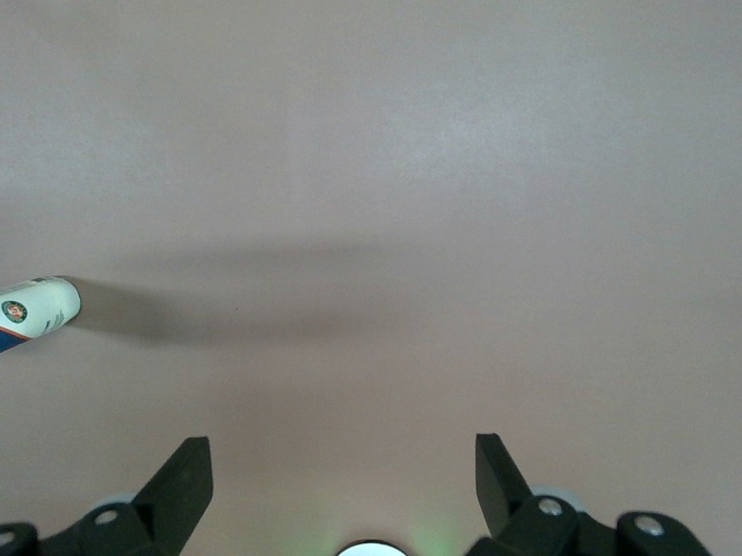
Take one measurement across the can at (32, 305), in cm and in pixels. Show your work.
Actual span ≈ 7.1 cm
Edge pixels: (23, 282), (44, 333)
Span in the image = sqrt((44 - 23)^2 + (333 - 282)^2) = 55 px
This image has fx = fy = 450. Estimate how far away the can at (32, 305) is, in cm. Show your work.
Distance from the camera = focal length * actual span / span in the image = 450 * 7.1 / 55 = 58.1 cm
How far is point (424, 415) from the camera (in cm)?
65.1
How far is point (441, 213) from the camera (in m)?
0.590
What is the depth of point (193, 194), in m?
0.598
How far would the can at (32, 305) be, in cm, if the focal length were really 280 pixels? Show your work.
Distance from the camera = focal length * actual span / span in the image = 280 * 7.1 / 55 = 36.1 cm
